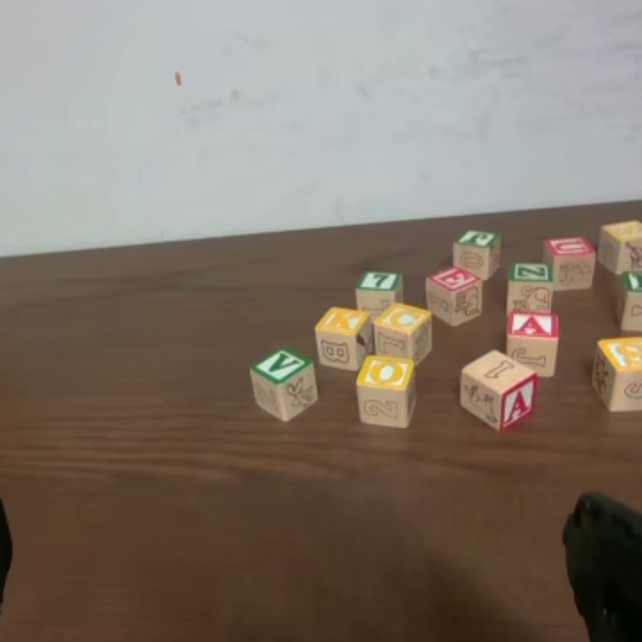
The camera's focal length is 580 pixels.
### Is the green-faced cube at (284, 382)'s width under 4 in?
yes

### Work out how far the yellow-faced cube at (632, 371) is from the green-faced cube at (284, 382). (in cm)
~19.3 cm

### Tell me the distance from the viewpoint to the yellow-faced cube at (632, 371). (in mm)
~314 mm

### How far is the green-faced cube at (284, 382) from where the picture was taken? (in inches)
~13.8 in

